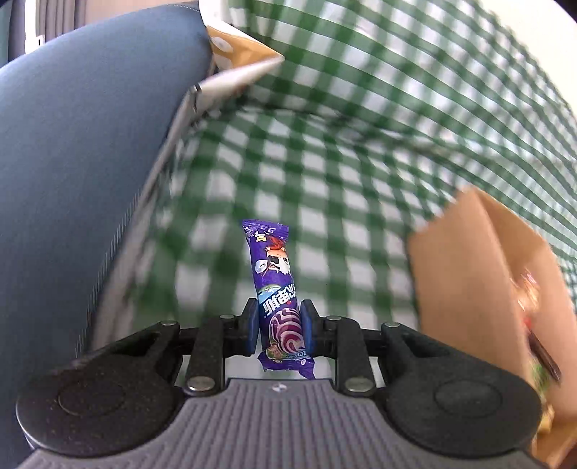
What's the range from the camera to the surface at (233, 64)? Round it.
0.29 m
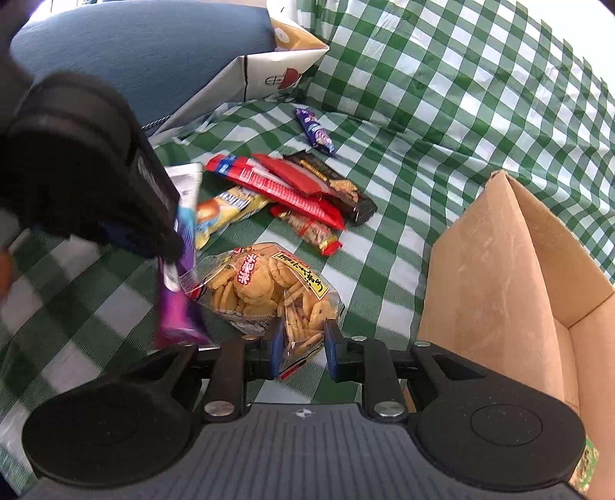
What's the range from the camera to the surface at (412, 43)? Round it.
0.33 m
